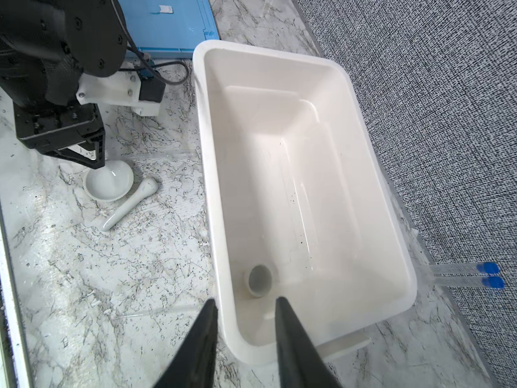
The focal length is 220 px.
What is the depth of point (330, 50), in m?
0.632
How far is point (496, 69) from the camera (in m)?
0.379
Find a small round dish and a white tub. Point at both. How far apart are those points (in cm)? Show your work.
Small round dish: pixel (260, 280), depth ≈ 33.5 cm
White tub: pixel (282, 161), depth ≈ 46.1 cm
Difference in the image plane ≈ 19.4 cm
Depth difference = 46.1 - 33.5 = 12.6 cm
Distance = √(difference in the image plane² + depth difference²) = √(19.4² + 12.6²) = 23.1 cm
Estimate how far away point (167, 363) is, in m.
0.296
